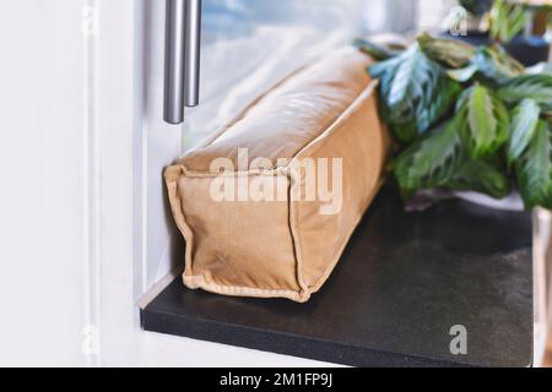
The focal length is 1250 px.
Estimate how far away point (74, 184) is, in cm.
138.0
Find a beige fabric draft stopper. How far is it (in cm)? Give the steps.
Location: (283, 184)
Edge pixels: (205, 289), (369, 61)
Apparent span = sqrt((369 - 205)^2 + (289 - 61)^2) = 281 px
True span: about 32.8 cm
Distance = focal length * true span / apparent span = 1250 * 32.8 / 281 = 145.9 cm
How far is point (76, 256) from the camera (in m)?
1.40
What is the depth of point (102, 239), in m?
1.41
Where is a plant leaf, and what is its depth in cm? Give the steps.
Location: (414, 93)
Edge pixels: (405, 52), (420, 134)
Apparent span = sqrt((420 - 405)^2 + (134 - 52)^2) = 83 px
True span: about 11.7 cm
Distance = focal length * true span / apparent span = 1250 * 11.7 / 83 = 176.2 cm
